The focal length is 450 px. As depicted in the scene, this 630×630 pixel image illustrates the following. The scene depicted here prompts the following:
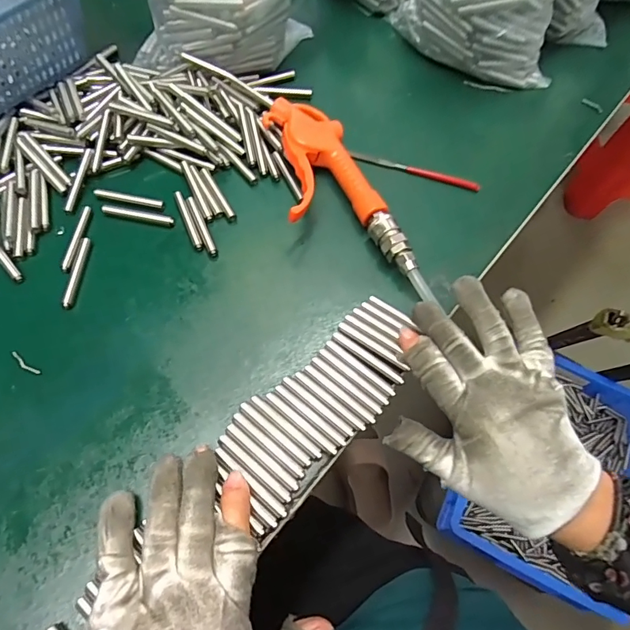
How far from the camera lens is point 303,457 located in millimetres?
284

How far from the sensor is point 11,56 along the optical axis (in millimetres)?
383

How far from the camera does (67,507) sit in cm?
27.4

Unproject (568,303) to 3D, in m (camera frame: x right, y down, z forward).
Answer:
(0.823, -0.037, 1.472)

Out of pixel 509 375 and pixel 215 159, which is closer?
pixel 509 375

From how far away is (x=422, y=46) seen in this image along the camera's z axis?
461mm

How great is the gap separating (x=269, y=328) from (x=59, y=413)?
0.490ft

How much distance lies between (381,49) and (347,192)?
0.25m

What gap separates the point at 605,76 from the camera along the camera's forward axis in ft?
1.57

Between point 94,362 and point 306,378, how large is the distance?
148mm

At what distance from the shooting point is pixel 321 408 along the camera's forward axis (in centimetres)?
30.0

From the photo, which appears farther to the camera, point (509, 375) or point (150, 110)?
point (150, 110)

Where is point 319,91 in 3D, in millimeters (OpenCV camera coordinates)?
(5, -261, 529)

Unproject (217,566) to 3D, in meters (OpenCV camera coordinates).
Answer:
(-0.051, 0.132, 0.238)

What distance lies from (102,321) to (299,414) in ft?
0.52

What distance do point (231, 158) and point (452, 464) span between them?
30.0 centimetres

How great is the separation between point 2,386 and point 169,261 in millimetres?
140

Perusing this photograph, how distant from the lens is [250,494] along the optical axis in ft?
0.88

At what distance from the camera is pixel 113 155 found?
0.39 meters

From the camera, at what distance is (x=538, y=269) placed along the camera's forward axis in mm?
1485

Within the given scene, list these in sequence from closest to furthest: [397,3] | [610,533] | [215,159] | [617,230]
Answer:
[610,533], [215,159], [397,3], [617,230]

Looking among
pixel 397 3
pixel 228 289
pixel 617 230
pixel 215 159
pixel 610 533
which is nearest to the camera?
pixel 610 533

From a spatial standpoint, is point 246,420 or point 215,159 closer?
point 246,420
